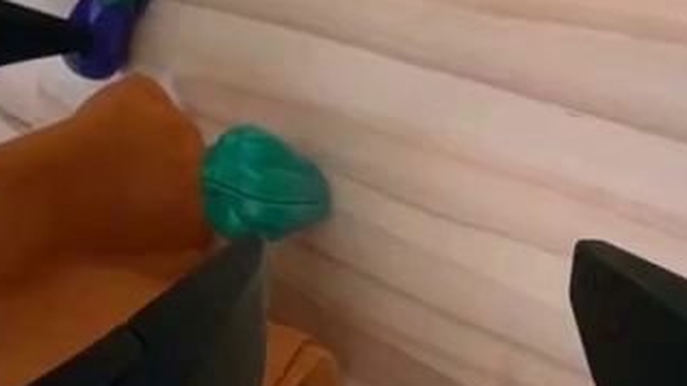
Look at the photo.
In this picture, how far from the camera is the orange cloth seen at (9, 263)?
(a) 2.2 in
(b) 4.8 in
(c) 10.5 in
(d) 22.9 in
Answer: c
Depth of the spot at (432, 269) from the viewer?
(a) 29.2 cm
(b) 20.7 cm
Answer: a
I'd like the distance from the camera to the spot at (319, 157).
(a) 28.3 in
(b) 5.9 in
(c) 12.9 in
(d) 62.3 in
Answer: c
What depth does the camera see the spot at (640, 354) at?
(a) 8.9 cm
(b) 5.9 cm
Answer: a
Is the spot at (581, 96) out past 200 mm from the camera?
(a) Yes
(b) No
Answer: a
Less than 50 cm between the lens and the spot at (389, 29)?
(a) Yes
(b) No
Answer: a
